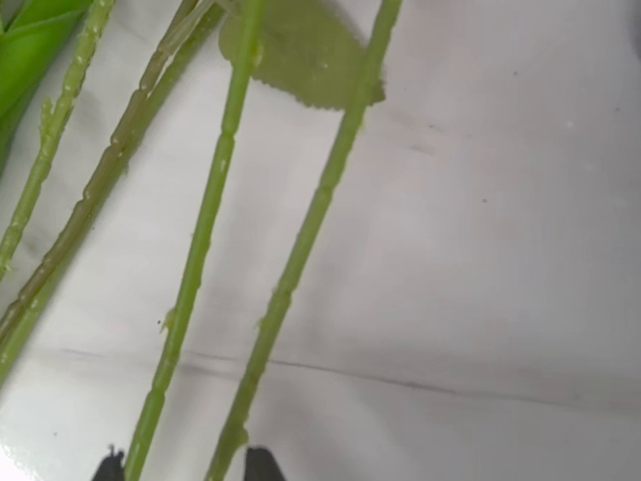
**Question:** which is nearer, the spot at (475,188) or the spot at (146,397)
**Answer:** The spot at (146,397)

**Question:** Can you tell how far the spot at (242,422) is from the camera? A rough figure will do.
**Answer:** Approx. 147 mm

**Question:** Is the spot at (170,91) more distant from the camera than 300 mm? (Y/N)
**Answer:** N

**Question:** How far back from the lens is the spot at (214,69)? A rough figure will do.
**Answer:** Approx. 154 mm

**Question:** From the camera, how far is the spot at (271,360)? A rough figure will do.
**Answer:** Approx. 150 mm

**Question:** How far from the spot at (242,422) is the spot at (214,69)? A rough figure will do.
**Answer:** Approx. 104 mm

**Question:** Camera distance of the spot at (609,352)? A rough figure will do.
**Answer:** Approx. 169 mm

